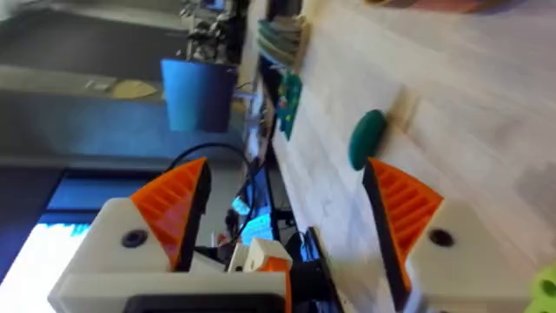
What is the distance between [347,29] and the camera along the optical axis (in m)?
0.547

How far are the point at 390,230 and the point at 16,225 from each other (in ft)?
14.132

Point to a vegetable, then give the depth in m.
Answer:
(367,138), 0.409 m

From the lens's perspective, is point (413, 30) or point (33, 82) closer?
point (413, 30)

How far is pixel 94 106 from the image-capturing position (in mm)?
3833

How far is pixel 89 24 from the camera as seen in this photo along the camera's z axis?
4.728 meters

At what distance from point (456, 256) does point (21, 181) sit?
4742 mm

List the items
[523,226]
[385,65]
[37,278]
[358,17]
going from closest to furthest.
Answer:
[523,226]
[385,65]
[358,17]
[37,278]

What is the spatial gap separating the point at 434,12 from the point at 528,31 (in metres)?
0.119

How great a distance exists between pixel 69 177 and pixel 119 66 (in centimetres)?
159.9

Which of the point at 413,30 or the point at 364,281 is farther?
the point at 364,281

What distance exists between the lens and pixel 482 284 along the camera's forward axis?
12.8cm

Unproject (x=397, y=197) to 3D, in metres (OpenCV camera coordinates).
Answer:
(0.065, 0.026, 0.178)

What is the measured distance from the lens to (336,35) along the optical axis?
0.594 m

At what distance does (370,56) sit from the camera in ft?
1.516

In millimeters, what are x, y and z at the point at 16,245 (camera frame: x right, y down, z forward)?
(-2662, 942, 3185)

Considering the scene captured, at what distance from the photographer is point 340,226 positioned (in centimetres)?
52.0

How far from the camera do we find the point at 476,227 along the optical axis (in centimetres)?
15.6
